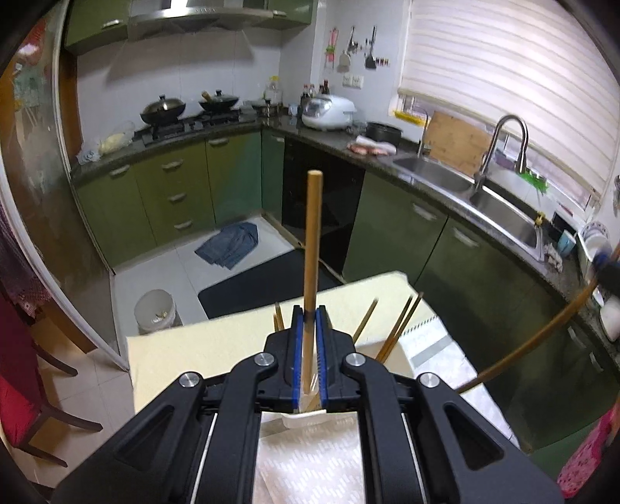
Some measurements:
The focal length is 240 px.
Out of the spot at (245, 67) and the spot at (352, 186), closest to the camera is the spot at (352, 186).
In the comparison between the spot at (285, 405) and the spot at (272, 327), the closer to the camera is the spot at (285, 405).
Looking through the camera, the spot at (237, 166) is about 147.4cm away.
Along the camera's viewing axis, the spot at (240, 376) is 6.9cm out.
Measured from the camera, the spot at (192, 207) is 144.4cm away.
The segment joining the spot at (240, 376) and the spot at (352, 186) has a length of 104.2cm.
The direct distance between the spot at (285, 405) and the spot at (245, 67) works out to 217.5cm.
